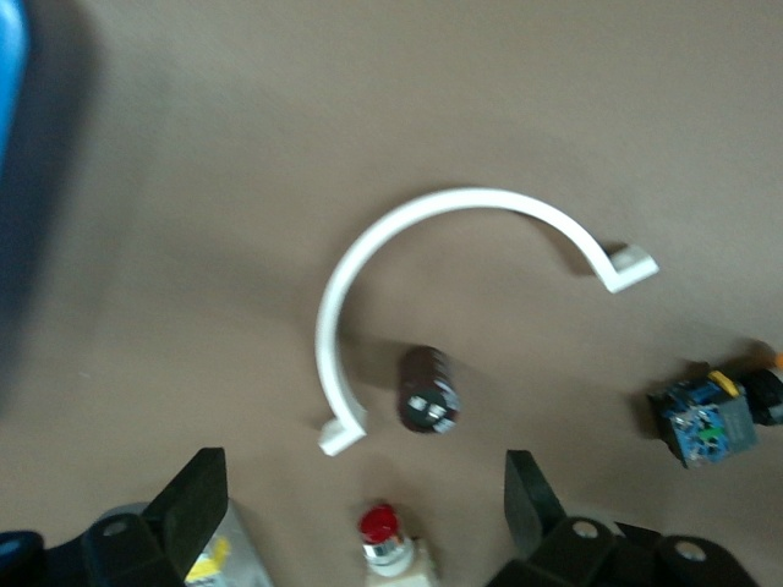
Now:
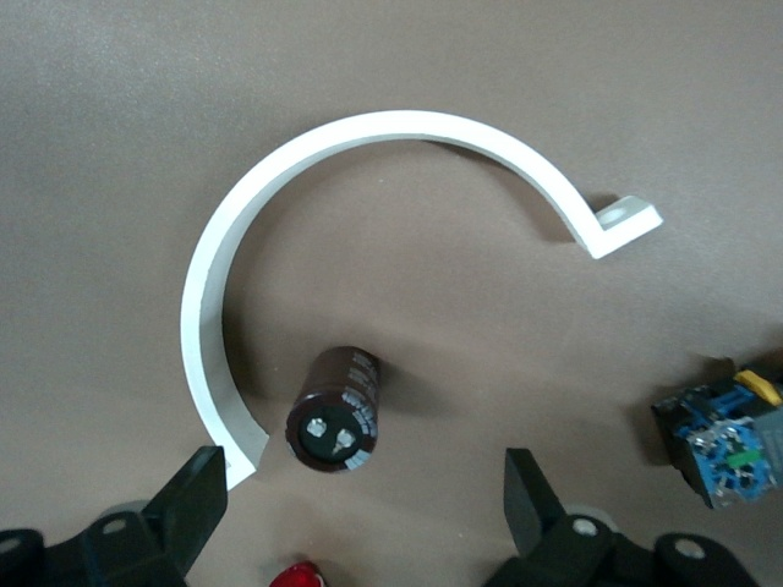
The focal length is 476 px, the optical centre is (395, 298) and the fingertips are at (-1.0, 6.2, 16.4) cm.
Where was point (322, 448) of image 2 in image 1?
[419, 417]
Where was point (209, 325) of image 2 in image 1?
[333, 334]
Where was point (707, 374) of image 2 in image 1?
[689, 373]
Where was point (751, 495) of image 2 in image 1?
[715, 460]
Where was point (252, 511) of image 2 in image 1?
[346, 466]
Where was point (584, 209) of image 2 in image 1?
[603, 257]
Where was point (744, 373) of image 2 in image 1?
[714, 373]
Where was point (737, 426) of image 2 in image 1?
[706, 410]
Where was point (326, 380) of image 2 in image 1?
[418, 371]
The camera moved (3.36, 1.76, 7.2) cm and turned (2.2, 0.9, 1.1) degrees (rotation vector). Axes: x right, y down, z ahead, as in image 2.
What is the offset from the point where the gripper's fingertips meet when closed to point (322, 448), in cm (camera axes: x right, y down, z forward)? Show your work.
In image 1: (419, 417)
Lens distortion: small
Without the rotation = (419, 417) rotated by (-2.2, -0.9, -1.1) degrees = (414, 436)
Disparity in x = 414 - 322 = 92 px
Pixels from centre = 414 - 395 = 19 px
Depth = (focal length × move right - pixels from centre × move ahead) / disparity = (476 × 3.36 - 19 × 7.2) / 92 = (1599.36 - 136.8) / 92 = 1462.56 / 92 = 15.9 cm
Right of the camera = (x - centre x) × depth / focal length = (322 - 395) × 15.9 / 476 = -2.4 cm
Down from the camera = (y - centre y) × depth / focal length = (448 - 298) × 15.9 / 476 = 5.0 cm
From the fingertips = (right, down, depth) - fingertips = (-2.4, 5.0, 15.9) - (-1.0, 6.2, 16.4) = (-1.4, -1.2, -0.5) cm
Would the fingertips close on that exact spot? maybe
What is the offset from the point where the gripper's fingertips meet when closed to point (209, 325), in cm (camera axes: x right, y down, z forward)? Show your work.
In image 1: (333, 334)
Lens distortion: small
Without the rotation = (333, 334) rotated by (-2.2, -0.9, -1.1) degrees = (326, 354)
Disparity in x = 326 - 209 = 117 px
Pixels from centre = 326 - 395 = -69 px
Depth = (focal length × move right - pixels from centre × move ahead) / disparity = (476 × 3.36 - (-69) × 7.2) / 117 = (1599.36 - (-496.8)) / 117 = 2096.16 / 117 = 17.9 cm
Right of the camera = (x - centre x) × depth / focal length = (209 - 395) × 17.9 / 476 = -7.0 cm
Down from the camera = (y - centre y) × depth / focal length = (325 - 298) × 17.9 / 476 = 1.0 cm
From the fingertips = (right, down, depth) - fingertips = (-7.0, 1.0, 17.9) - (-1.0, 6.2, 16.4) = (-6.0, -5.2, 1.5) cm
Would the fingertips close on that exact spot? no
